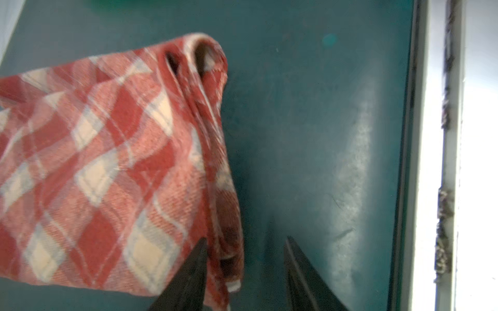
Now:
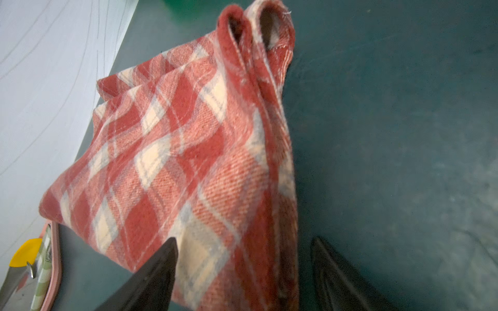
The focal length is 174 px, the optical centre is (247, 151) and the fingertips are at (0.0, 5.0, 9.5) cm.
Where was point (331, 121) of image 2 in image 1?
[257, 130]
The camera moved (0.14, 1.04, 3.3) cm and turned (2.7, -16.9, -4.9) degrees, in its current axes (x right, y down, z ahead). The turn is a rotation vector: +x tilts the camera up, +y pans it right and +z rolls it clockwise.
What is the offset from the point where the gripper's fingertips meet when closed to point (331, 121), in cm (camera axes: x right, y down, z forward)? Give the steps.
Match in image 1: (257, 130)
Lens distortion: small
With the camera's turn undone = (257, 130) rotated by (-2.7, 16.9, 4.9) degrees = (312, 141)
Parallax in y = 141 - 121 = 20 px
Pixels from centre = 141 - 151 = -10 px
Depth = (focal length * move down - pixels from centre * move ahead) / parallax = (174 * 1.04 - (-10) * 3.3) / 20 = (180.96 - (-33)) / 20 = 213.96 / 20 = 10.7 cm
Right of the camera = (x - centre x) * depth / focal length = (331 - 247) * 10.7 / 174 = 5.2 cm
Down from the camera = (y - centre y) * depth / focal length = (121 - 151) * 10.7 / 174 = -1.8 cm
From the fingertips = (right, down, depth) - fingertips = (5.2, -1.8, 10.7) - (0.0, 5.0, 9.5) = (5.2, -6.8, 1.2) cm
Between the fingers? no
